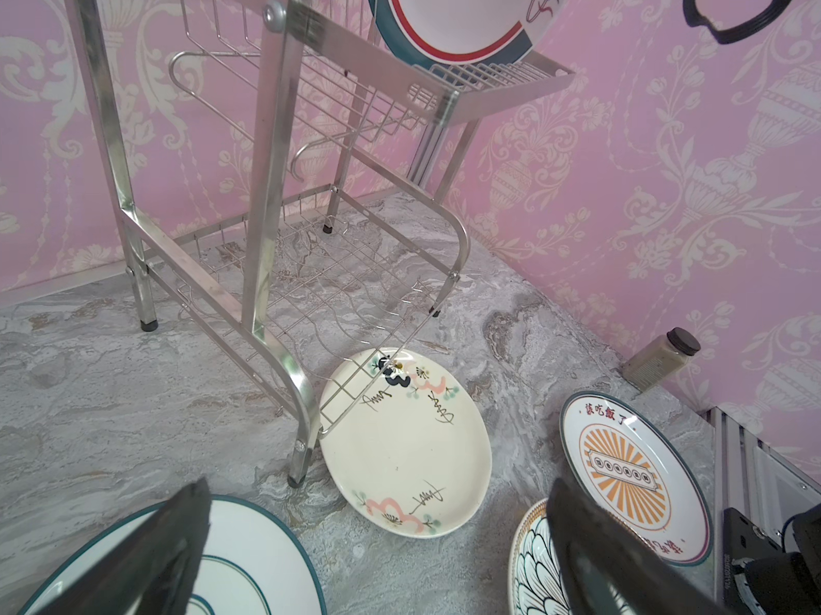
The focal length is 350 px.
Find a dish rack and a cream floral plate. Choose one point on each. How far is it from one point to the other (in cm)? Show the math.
Dish rack: pixel (325, 289), depth ≈ 51.7 cm
Cream floral plate: pixel (407, 454), depth ≈ 38.5 cm
Difference across the image ≈ 20.7 cm
Depth difference = 51.7 - 38.5 = 13.2 cm
Total distance = sqrt(difference across the image^2 + depth difference^2) = sqrt(20.7^2 + 13.2^2) = 24.6 cm
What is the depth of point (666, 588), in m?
0.060
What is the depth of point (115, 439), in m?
0.308
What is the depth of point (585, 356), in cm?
60.8
